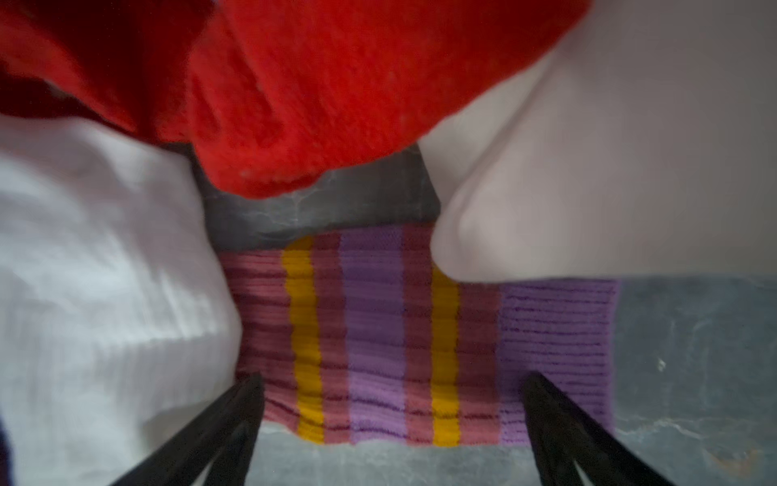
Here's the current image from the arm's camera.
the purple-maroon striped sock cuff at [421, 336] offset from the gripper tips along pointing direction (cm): 1.0
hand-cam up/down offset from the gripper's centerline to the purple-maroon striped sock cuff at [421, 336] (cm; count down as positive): -1.4
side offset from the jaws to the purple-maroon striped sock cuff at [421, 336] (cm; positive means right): 1.0
